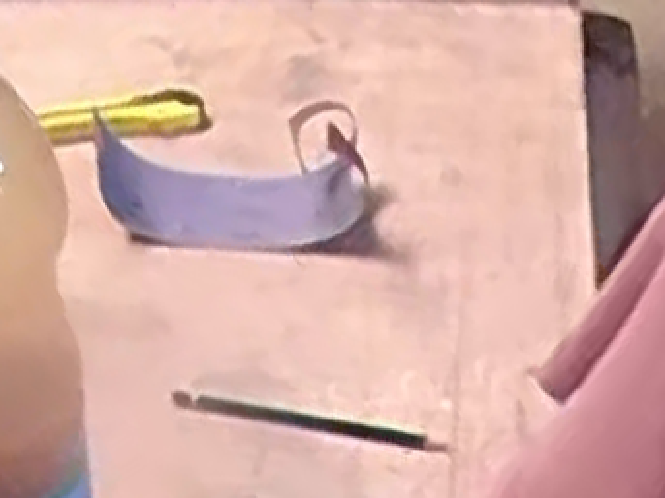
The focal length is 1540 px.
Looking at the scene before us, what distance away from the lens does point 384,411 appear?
90.0cm

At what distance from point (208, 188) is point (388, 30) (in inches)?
11.04

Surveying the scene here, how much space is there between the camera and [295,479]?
856 mm

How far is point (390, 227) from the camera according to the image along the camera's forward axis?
1041mm

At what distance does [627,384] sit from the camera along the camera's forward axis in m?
0.329

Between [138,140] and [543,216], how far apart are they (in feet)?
0.948

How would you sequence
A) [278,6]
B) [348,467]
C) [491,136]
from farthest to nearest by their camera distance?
[278,6]
[491,136]
[348,467]

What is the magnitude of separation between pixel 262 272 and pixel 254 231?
0.046m

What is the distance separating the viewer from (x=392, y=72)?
3.924 feet

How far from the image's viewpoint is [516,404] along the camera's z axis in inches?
34.99

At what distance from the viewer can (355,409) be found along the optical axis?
901 mm

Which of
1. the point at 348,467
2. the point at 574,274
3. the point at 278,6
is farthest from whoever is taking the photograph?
the point at 278,6

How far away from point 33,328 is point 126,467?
0.753 ft

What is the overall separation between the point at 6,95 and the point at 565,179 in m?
0.575

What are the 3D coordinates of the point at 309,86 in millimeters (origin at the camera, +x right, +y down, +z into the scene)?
(-17, -117, 1117)

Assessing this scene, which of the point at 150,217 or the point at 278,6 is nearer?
the point at 150,217

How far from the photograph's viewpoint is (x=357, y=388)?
0.912m

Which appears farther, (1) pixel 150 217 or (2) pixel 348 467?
(1) pixel 150 217

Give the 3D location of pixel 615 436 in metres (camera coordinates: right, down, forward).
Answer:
(0.059, 0.039, 0.327)

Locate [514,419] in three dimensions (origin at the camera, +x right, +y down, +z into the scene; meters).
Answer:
(0.103, 0.097, 0.884)

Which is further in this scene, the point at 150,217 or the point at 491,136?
the point at 491,136

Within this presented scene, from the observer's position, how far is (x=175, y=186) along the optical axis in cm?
104.5

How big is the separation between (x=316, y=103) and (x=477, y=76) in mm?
202
